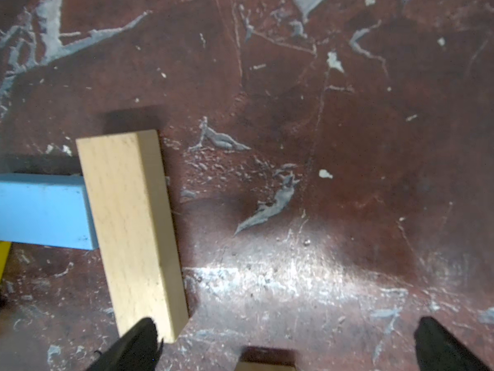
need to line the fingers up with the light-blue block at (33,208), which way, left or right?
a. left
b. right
a
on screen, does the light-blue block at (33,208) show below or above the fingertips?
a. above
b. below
a
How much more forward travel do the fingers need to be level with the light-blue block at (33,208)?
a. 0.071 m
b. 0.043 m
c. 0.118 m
b
